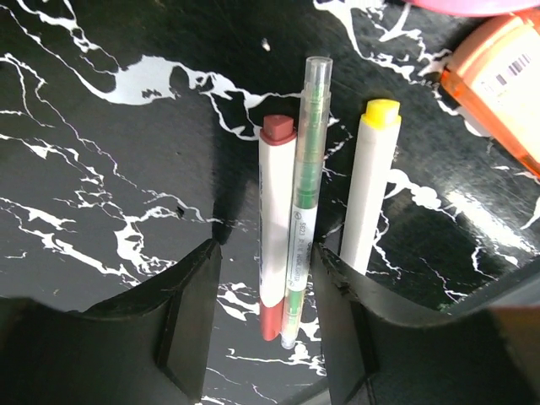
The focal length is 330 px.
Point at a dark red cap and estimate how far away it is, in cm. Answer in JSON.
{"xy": [278, 131], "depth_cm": 10.9}
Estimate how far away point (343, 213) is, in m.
0.139
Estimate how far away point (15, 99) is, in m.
0.118
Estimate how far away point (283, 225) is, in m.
0.131
